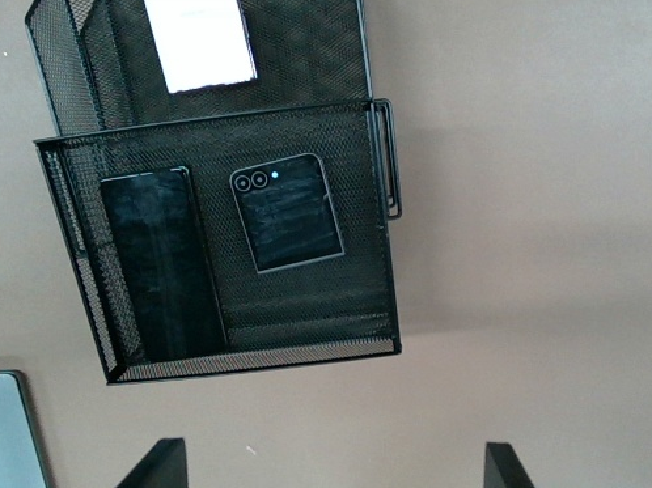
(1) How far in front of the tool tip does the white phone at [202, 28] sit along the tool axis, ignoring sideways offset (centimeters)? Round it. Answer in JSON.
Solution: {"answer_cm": 27}
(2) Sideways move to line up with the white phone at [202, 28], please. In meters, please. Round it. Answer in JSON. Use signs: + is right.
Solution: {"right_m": -0.13}
